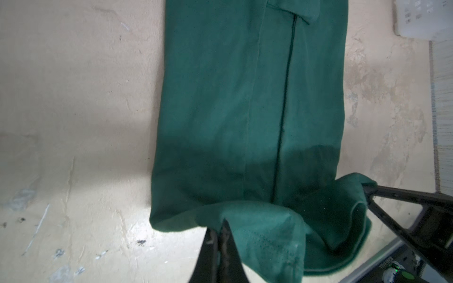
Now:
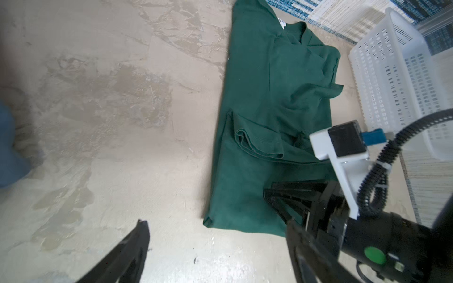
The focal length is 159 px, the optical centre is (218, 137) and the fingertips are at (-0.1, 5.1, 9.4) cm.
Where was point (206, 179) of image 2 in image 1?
[157, 70]
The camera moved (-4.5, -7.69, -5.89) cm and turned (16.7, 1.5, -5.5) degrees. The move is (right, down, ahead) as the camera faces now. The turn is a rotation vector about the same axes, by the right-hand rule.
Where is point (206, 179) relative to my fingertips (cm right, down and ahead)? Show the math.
Same point in image 1: (157, 70)
Lens distortion: small, but non-square pixels can throw off triangulation
Depth ≈ 23.1 cm
Right of the camera ≈ -1.7 cm
Down from the camera ≈ 5.7 cm
From the fingertips = (right, down, depth) − fingertips = (-1.7, 5.7, 23.1) − (-0.1, 5.1, 9.4) = (-1.6, 0.6, 13.7) cm
Between the fingers? no
